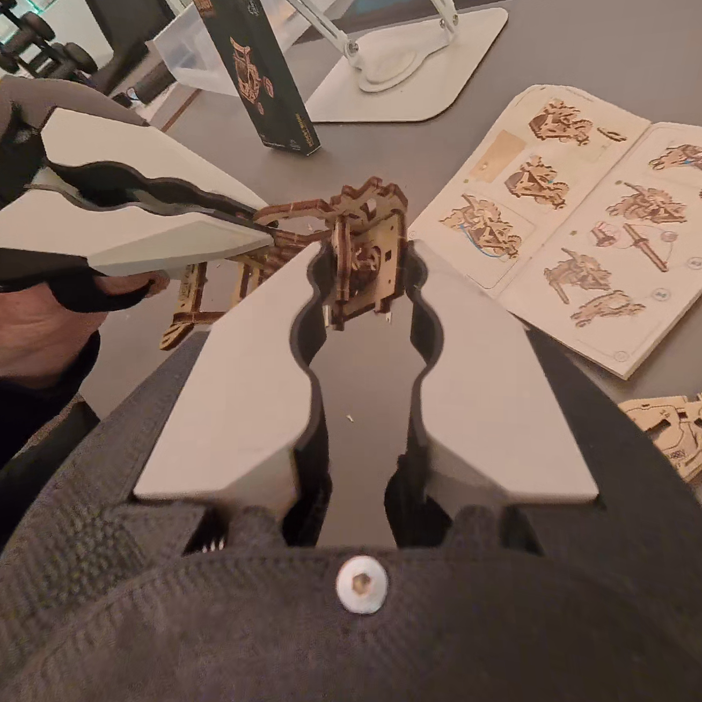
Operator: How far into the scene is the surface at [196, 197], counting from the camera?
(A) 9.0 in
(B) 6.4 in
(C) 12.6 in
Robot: B
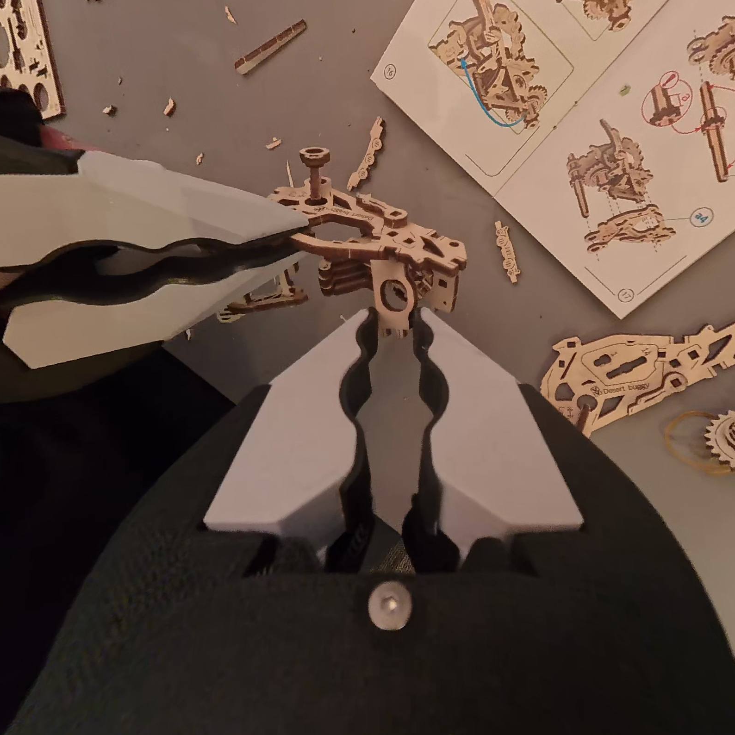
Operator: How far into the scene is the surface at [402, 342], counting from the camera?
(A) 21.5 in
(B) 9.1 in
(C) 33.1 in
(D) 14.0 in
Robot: B
